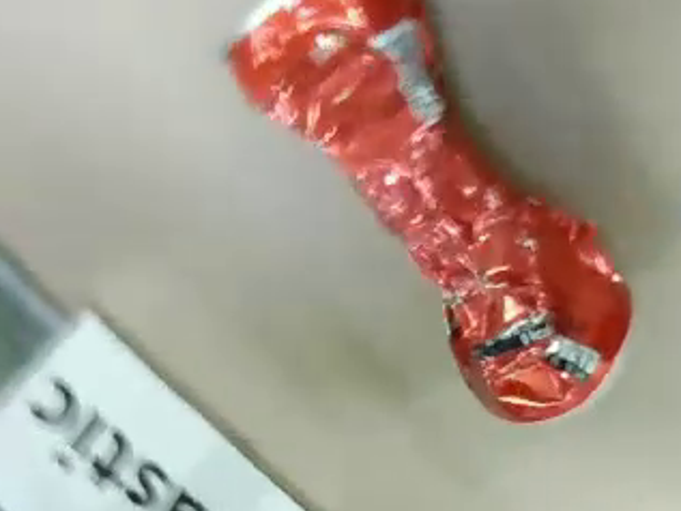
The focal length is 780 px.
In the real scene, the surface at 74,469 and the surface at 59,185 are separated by 0.089 m, point to point.
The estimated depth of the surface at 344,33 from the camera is 0.163 m.
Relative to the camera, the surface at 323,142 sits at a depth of 0.179 m.
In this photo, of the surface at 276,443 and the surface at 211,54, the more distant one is the surface at 276,443.
